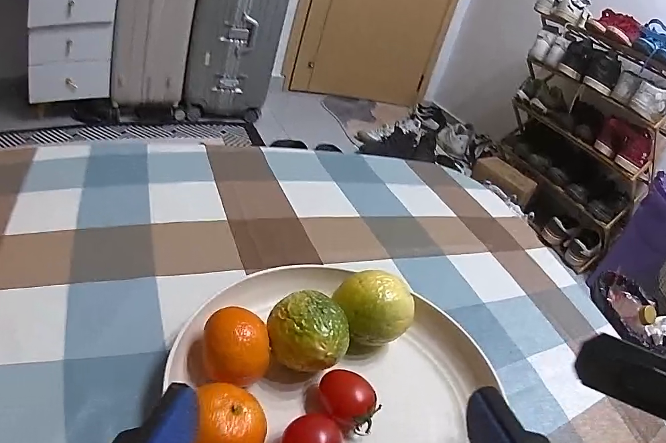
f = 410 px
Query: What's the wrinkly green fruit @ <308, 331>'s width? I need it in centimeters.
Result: 4.4 cm
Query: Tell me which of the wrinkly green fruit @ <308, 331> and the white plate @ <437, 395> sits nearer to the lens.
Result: the wrinkly green fruit
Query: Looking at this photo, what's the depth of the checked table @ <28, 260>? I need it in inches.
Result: 9.7 in
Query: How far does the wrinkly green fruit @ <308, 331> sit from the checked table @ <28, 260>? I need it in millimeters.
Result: 221 mm
